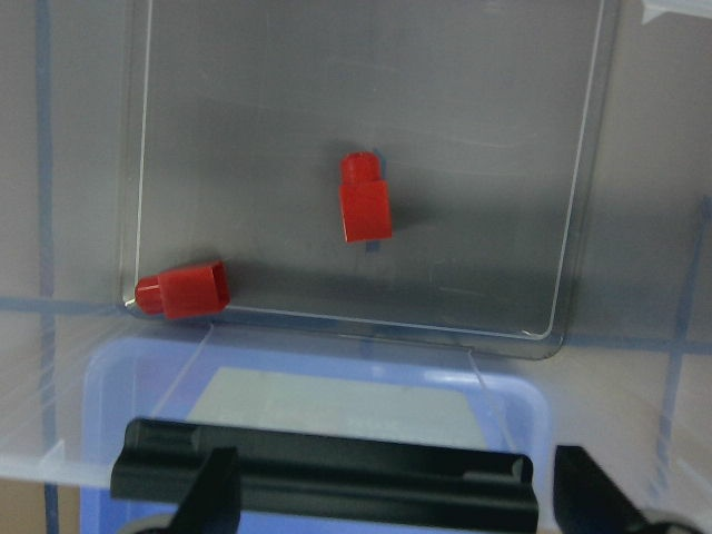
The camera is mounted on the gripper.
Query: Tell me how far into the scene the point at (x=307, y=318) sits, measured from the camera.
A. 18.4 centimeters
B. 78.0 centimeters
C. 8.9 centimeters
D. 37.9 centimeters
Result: D
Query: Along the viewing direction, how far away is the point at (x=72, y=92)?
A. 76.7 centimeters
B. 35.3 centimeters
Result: B
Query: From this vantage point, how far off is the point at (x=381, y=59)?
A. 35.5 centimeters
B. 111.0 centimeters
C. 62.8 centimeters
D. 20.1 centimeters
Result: A
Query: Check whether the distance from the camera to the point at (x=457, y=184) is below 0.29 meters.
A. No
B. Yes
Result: A
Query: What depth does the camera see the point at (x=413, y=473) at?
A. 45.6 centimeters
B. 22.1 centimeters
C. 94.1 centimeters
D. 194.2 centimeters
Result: B
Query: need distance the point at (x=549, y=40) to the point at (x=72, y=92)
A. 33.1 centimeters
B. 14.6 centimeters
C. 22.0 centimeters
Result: A
